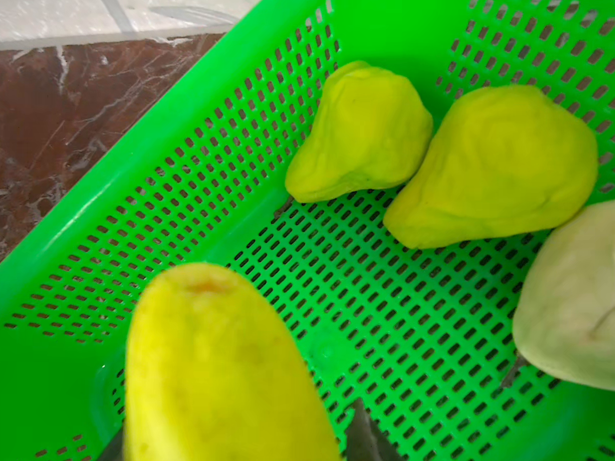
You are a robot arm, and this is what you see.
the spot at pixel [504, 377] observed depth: 0.195 m
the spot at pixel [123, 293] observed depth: 0.206 m
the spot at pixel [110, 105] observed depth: 0.300 m
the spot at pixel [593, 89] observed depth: 0.180 m
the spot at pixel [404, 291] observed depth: 0.215 m
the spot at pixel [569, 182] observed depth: 0.163 m
